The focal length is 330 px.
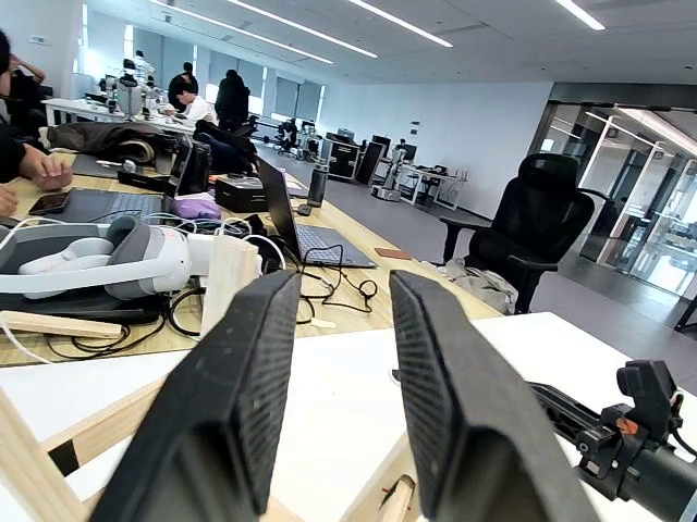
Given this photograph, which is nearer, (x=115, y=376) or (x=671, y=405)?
(x=671, y=405)

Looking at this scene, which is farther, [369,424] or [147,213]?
[147,213]

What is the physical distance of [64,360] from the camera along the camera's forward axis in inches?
16.39

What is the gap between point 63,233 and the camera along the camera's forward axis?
0.559 meters

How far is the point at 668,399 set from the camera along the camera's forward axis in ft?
0.999

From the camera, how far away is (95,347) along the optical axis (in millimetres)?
449

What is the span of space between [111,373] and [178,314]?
158 millimetres

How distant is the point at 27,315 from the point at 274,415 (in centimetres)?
53.2

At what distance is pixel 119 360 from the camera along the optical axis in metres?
0.426

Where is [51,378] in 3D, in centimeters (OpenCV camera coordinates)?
(-33.7, 12.7, 37.7)

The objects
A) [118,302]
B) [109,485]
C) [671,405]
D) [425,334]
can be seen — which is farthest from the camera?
[118,302]

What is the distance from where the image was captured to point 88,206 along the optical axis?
2.888 feet

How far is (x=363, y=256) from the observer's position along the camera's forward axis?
3.484 feet

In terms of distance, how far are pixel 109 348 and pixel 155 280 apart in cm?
11.1

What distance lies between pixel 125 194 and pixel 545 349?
4.134ft

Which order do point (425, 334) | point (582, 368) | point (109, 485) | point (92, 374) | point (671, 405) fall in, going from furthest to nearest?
point (582, 368) > point (92, 374) > point (671, 405) > point (425, 334) > point (109, 485)

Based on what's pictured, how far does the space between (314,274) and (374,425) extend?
0.468 metres

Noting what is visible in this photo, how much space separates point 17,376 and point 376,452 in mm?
417

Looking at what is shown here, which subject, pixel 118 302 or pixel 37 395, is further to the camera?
pixel 118 302

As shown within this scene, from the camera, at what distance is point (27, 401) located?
34.5cm

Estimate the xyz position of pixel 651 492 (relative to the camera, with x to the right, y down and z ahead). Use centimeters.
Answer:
(27.2, 19.9, 29.0)

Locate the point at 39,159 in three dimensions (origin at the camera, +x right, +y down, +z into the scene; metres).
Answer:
(-0.872, -0.312, 0.932)

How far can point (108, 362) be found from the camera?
1.372 ft
